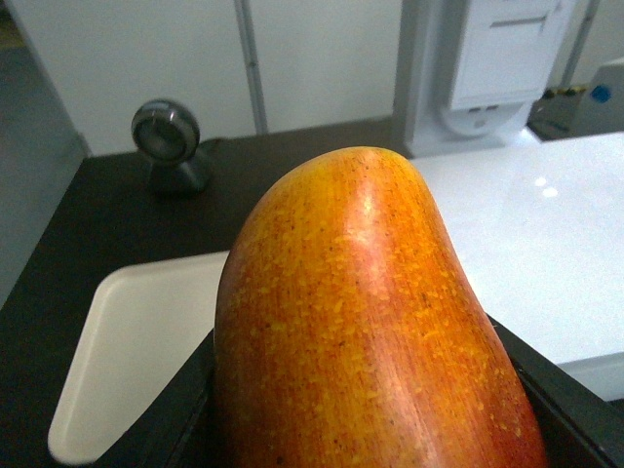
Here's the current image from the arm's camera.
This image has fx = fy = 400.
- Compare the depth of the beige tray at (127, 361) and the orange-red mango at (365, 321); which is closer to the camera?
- The orange-red mango is the nearer one.
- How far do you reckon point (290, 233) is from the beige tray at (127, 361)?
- It comes to 39.3 cm.
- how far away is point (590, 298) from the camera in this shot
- 31.4 cm or so.
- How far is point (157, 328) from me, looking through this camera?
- It's roughly 42.1 cm from the lens.
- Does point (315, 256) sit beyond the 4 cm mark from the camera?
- yes
